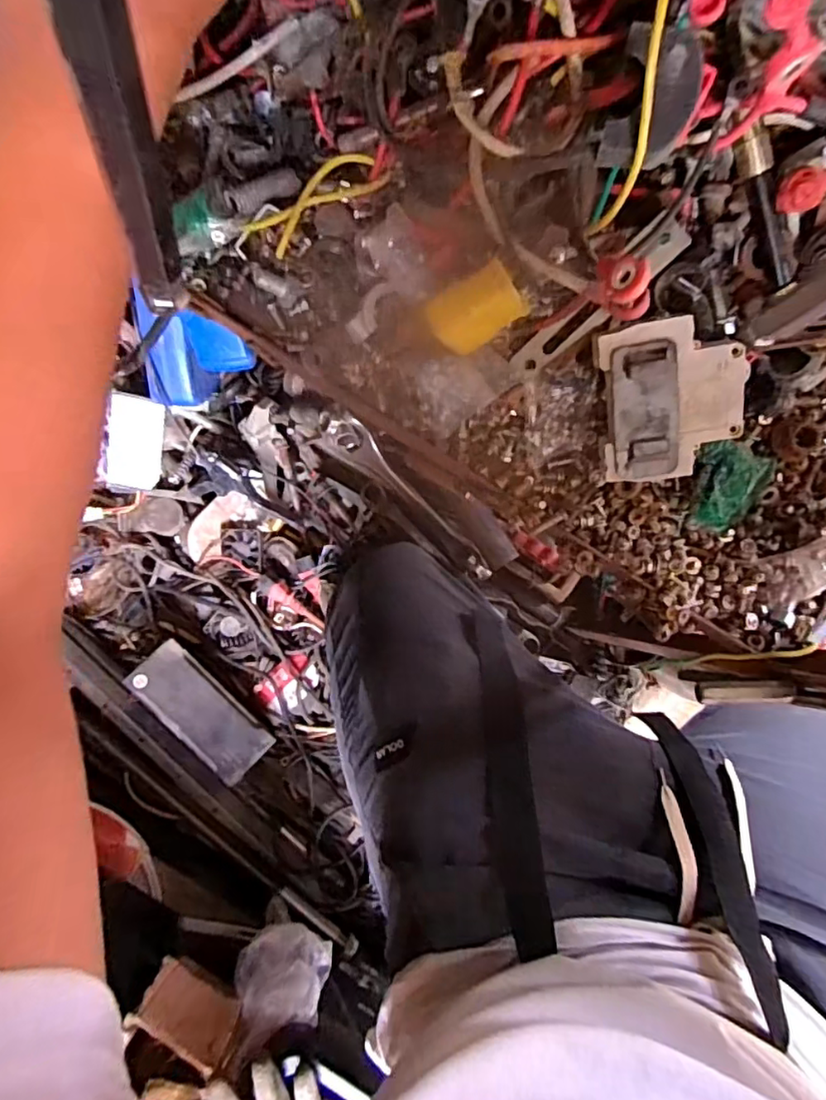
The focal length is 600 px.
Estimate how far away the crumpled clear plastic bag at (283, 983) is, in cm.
54.9
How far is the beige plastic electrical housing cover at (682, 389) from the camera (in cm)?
28.7
